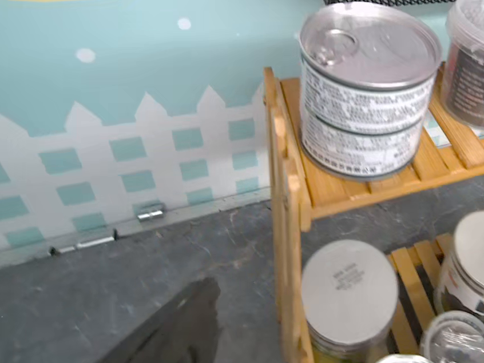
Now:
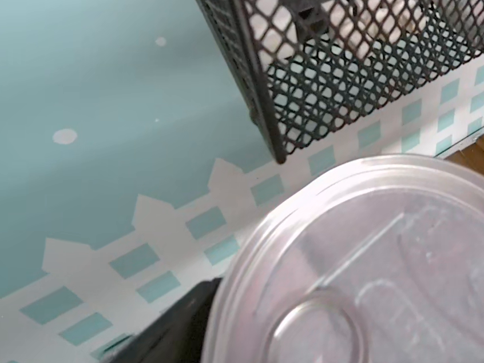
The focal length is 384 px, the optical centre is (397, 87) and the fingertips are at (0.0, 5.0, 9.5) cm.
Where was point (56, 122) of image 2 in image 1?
[184, 12]
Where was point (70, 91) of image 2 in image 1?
out of view
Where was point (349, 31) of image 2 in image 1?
out of view
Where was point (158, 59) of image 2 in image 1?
out of view
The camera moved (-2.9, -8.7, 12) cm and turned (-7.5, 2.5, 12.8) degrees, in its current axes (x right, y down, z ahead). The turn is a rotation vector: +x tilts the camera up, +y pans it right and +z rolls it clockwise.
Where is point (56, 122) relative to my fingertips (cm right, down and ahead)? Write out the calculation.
Same point in image 1: (184, 12)
Lens distortion: small, but non-square pixels can throw off triangulation
Depth by eye ≈ 23.8 cm
Right of the camera = (x − centre x) × depth ÷ focal length = (56 − 397) × 23.8 ÷ 384 = -21.1 cm
Down from the camera = (y − centre y) × depth ÷ focal length = (122 − 87) × 23.8 ÷ 384 = 2.2 cm
Offset = (right, down, depth) − fingertips = (-21.1, 2.2, 23.8) − (0.0, 5.0, 9.5) = (-21.1, -2.8, 14.3) cm
Between the fingers? no
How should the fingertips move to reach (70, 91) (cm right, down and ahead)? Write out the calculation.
Same point in image 1: out of view, so can't triangulate
Depth by eye ≈ 23.4 cm
Right of the camera = (x − centre x) × depth ÷ focal length = (70 − 397) × 23.4 ÷ 384 = -19.9 cm
Down from the camera = (y − centre y) × depth ÷ focal length = (91 − 87) × 23.4 ÷ 384 = 0.2 cm
Offset = (right, down, depth) − fingertips = (-19.9, 0.2, 23.4) − (0.0, 5.0, 9.5) = (-19.9, -4.8, 13.9) cm
Between the fingers? no
